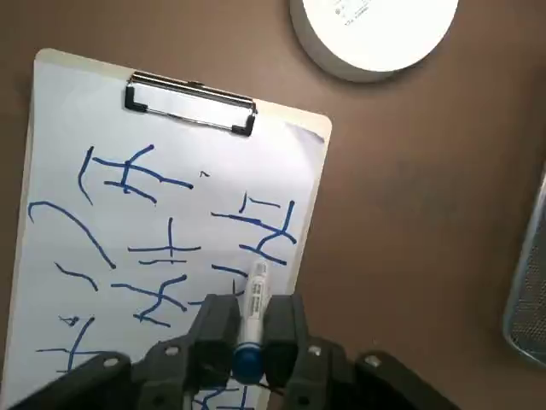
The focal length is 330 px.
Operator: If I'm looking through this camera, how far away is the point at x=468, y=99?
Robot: Approximately 28.4 cm.
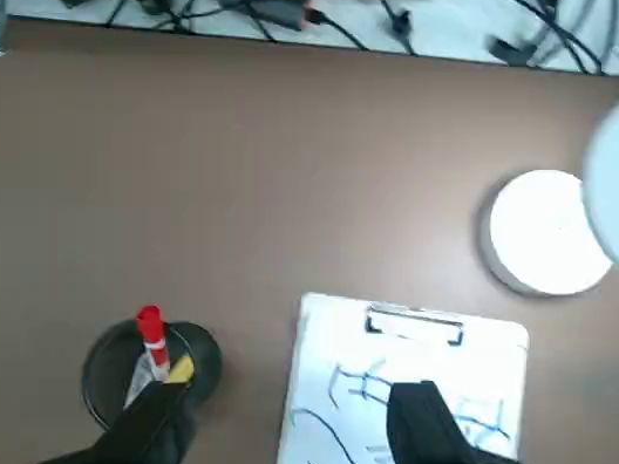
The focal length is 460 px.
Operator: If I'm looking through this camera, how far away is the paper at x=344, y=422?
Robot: Approximately 41.9 cm.
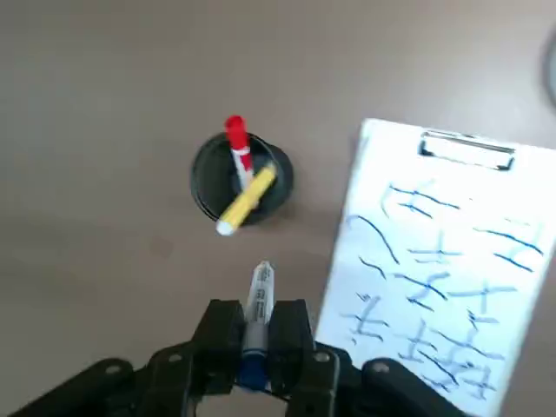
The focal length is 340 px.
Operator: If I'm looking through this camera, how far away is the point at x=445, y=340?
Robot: Approximately 38.5 cm.
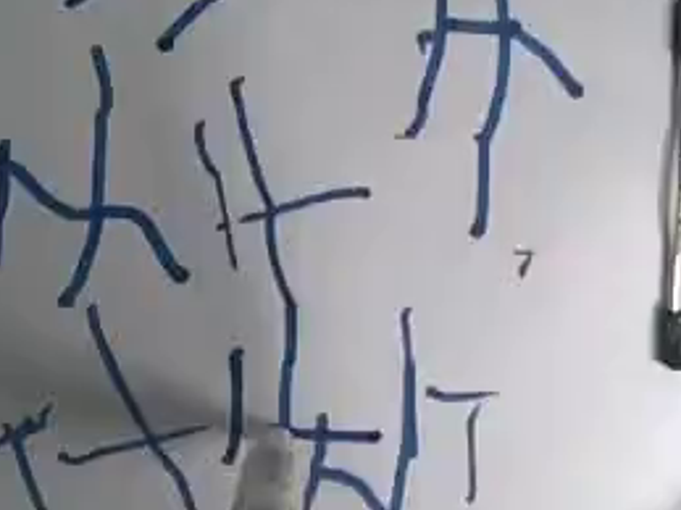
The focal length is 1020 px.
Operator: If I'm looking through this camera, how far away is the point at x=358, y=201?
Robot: Approximately 25.3 cm.
